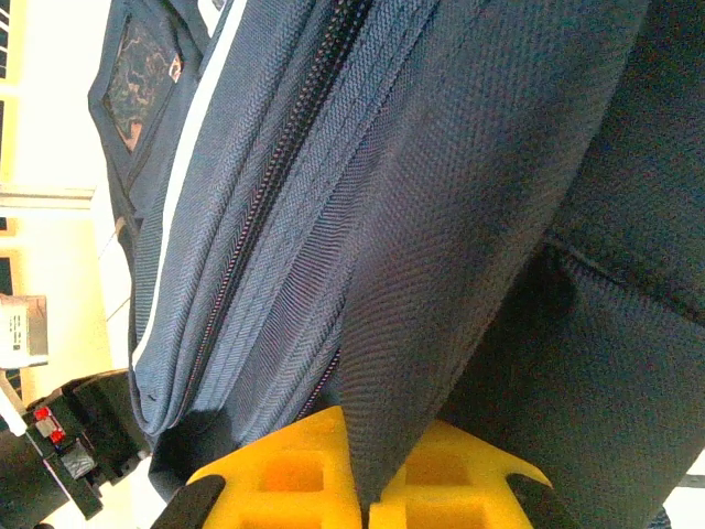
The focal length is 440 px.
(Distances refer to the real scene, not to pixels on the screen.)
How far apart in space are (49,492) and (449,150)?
283mm

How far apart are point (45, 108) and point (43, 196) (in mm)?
231

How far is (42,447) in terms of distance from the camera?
0.755ft

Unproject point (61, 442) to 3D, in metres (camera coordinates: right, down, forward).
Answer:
(-0.158, 0.094, 0.233)

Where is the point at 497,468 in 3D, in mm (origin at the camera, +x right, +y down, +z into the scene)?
(21, 29, 63)

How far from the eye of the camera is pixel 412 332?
0.063 m

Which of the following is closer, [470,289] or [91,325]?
[470,289]

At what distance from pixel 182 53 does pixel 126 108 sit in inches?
3.54

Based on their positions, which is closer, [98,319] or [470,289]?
[470,289]

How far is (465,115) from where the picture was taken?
6.0 centimetres

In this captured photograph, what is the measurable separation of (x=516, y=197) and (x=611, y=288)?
1.12 inches

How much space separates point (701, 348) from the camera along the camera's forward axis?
0.068 metres

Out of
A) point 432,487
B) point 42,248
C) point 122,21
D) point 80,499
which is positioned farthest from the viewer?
point 42,248

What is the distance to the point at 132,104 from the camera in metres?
0.309

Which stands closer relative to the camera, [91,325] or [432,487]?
[432,487]

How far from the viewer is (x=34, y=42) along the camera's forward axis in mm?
432

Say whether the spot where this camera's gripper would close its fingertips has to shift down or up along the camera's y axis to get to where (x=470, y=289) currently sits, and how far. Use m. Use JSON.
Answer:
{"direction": "up", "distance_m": 0.032}

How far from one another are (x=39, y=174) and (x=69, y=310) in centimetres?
21.4

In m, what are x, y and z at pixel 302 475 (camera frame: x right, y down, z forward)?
(-0.008, 0.034, 0.071)

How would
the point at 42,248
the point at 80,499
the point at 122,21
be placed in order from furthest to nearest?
the point at 42,248, the point at 122,21, the point at 80,499

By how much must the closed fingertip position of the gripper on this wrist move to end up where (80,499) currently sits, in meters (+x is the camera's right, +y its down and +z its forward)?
(-0.147, 0.089, 0.138)

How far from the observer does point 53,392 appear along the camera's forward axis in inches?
9.58

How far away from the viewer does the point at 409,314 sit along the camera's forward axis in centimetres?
6.4

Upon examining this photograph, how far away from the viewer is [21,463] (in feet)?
0.756

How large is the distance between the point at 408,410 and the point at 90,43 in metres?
0.531

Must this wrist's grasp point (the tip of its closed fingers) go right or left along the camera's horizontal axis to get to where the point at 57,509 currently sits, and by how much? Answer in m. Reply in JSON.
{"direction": "left", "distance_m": 0.165}

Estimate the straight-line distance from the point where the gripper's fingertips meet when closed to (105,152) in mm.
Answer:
354
